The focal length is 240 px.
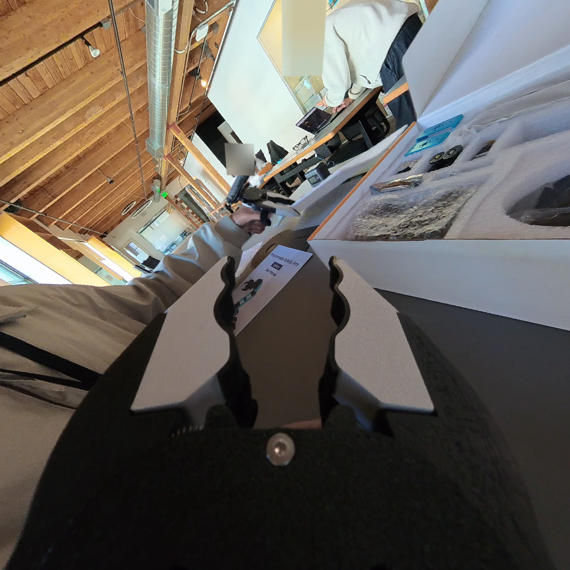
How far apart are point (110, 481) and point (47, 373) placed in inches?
14.72

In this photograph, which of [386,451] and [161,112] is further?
[161,112]

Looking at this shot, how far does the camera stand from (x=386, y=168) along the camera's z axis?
374 millimetres

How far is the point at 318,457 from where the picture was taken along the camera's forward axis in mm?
48

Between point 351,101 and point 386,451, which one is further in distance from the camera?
point 351,101

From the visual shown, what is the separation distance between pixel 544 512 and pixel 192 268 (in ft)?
1.995

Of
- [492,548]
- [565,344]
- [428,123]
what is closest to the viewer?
[492,548]

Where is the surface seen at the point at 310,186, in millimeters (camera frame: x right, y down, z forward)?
(101, -384, 937)

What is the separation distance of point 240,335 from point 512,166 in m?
0.438

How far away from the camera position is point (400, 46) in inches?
53.00

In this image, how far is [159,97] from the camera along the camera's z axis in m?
4.400

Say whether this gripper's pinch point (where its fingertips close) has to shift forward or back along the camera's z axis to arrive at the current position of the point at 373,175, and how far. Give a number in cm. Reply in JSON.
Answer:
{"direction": "forward", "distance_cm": 21.4}

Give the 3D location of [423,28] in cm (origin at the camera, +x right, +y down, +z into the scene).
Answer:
(21.3, -39.4, 36.7)

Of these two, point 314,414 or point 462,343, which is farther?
point 314,414

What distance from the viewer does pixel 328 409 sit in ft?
0.789

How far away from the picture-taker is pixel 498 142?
9.59 inches

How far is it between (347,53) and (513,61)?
5.605 ft

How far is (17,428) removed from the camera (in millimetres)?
243

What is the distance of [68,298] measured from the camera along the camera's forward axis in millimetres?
413

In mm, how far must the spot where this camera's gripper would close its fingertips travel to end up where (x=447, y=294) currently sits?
170

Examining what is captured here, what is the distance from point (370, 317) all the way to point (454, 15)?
0.576 meters

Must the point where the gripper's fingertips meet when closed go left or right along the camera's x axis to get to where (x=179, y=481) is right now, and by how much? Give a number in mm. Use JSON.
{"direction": "left", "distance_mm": 19}

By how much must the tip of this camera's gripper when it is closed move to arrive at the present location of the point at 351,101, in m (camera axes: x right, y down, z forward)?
(0.551, -1.503, 1.831)

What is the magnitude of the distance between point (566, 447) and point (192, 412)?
20.2 cm

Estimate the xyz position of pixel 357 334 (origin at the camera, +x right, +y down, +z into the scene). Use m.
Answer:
(0.025, 0.017, 0.082)

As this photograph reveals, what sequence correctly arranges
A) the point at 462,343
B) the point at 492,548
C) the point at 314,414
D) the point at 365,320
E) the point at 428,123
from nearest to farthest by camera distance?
the point at 492,548, the point at 365,320, the point at 462,343, the point at 314,414, the point at 428,123

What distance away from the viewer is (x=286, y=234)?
0.720 meters
